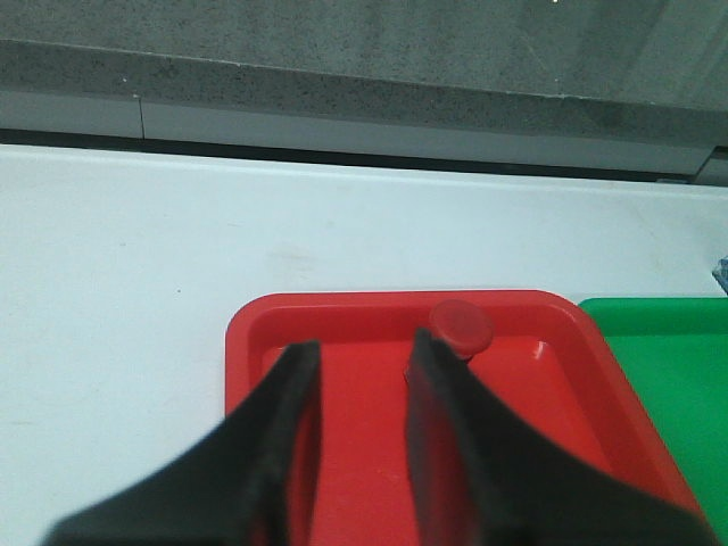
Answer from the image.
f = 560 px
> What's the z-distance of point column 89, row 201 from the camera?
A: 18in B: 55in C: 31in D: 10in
A
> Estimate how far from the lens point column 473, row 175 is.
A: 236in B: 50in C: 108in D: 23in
D
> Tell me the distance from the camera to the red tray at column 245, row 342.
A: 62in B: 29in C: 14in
C
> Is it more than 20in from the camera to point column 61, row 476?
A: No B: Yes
A
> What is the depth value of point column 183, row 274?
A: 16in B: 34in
A
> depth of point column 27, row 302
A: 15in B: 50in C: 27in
A
